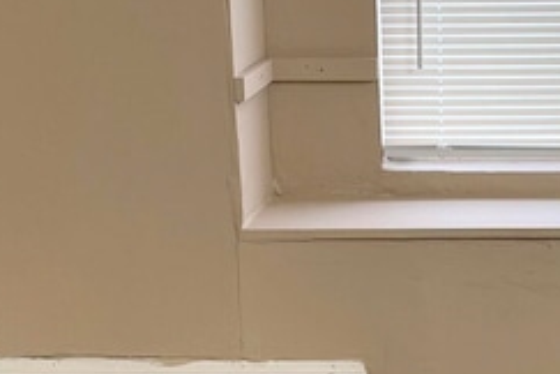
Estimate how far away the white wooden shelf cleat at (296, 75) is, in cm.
281.4
